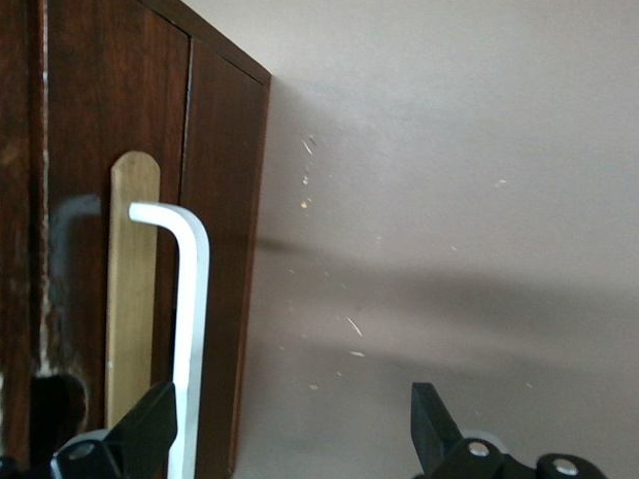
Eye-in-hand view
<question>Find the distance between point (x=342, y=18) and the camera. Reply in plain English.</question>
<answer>The depth is 0.288 meters.</answer>
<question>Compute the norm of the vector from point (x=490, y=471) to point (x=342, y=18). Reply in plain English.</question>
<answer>Approximately 0.290 meters.</answer>
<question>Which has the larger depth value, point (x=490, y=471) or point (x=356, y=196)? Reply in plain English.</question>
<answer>My answer is point (x=356, y=196).</answer>
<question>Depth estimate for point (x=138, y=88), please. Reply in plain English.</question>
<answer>The camera is 0.160 meters from point (x=138, y=88).</answer>
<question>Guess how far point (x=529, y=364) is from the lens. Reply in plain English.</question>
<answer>Somewhere near 0.289 meters.</answer>
